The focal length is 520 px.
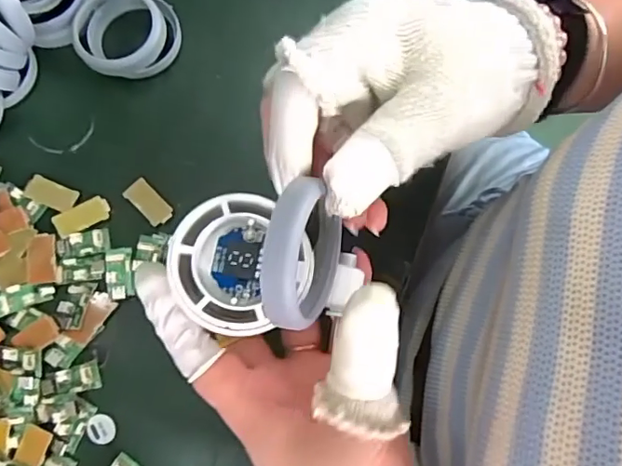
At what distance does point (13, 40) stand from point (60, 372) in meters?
0.201

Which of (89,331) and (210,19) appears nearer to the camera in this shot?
(89,331)

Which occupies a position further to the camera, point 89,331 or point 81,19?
point 81,19

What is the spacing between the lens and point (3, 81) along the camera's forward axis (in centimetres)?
32.8

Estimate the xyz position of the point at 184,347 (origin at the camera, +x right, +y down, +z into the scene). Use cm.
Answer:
(-5.3, 4.9, 22.5)

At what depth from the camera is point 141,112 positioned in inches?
14.00

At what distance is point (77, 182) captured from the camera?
0.342 m

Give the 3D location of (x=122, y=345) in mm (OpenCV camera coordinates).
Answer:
(-111, 67, 318)

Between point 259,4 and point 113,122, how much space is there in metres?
0.134

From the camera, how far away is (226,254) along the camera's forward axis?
0.700 feet

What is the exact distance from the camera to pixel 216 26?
1.222 feet

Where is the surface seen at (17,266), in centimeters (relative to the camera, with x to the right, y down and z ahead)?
(-17.6, 2.0, 32.6)

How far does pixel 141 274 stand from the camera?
0.232 metres

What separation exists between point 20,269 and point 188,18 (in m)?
0.199

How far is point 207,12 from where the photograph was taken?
0.374 metres

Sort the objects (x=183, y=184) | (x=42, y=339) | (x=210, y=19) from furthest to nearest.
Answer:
(x=210, y=19), (x=183, y=184), (x=42, y=339)

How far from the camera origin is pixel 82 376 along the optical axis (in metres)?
0.305

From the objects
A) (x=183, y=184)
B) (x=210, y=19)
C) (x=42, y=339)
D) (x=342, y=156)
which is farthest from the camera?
(x=210, y=19)

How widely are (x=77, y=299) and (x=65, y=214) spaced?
5.6cm

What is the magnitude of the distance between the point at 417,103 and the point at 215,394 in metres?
0.144

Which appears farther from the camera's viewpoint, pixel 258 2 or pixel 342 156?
pixel 258 2

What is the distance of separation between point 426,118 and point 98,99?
25.3cm

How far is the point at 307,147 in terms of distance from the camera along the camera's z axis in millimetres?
198
